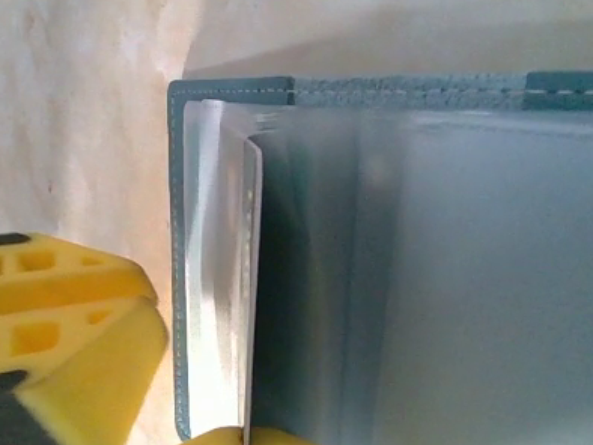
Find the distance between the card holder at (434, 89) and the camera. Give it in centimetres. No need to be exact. Around 10 centimetres
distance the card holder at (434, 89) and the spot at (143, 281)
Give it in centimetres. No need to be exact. Around 9 centimetres
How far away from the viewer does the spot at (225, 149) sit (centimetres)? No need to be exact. Around 14 centimetres
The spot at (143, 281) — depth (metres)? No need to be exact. Around 0.15 metres
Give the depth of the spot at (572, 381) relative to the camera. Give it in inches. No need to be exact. Around 3 inches
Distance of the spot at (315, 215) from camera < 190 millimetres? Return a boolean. True
